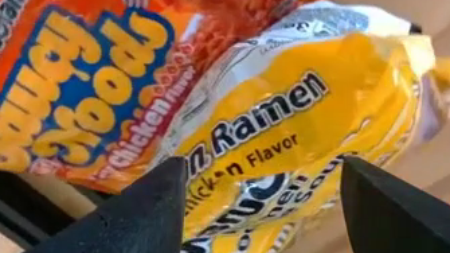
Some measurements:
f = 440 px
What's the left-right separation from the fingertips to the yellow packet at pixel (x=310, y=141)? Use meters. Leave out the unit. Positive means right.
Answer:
0.015
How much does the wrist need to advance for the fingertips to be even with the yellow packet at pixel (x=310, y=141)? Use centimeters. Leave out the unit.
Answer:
1.3
